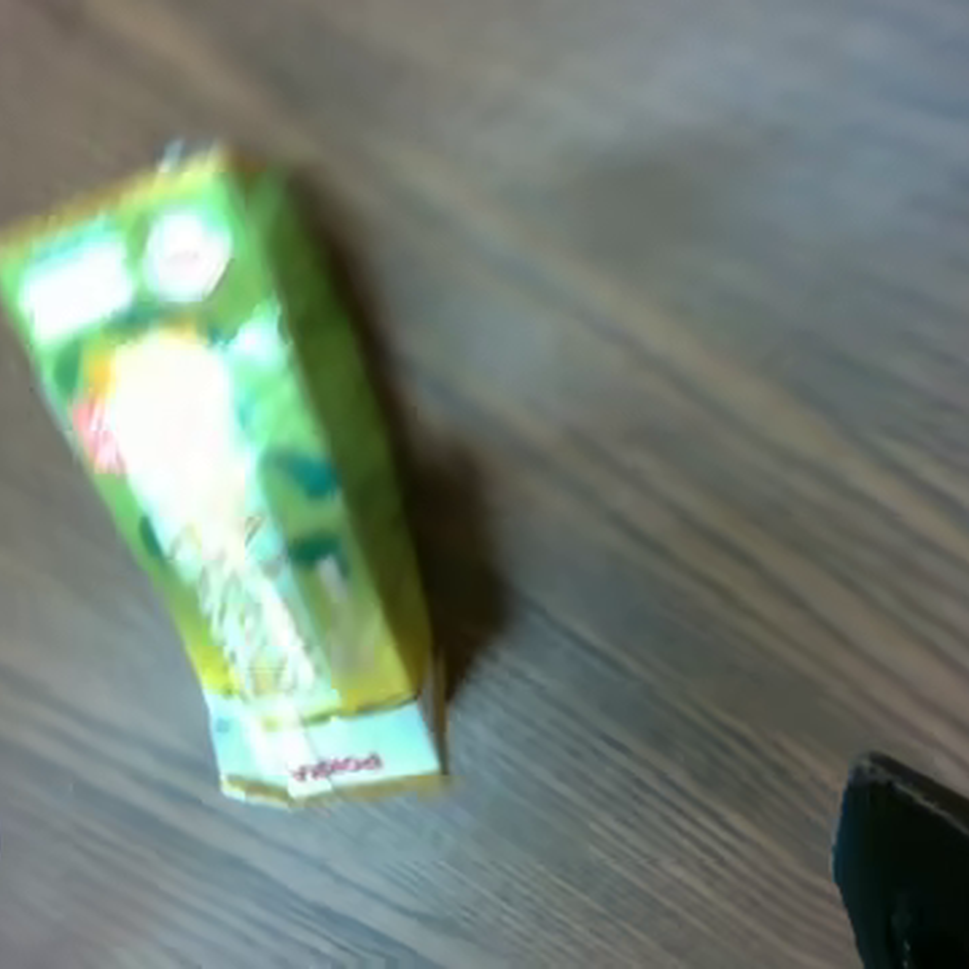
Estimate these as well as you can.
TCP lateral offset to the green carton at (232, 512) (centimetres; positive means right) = -3.4
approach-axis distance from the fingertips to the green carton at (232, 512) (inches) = 3.0
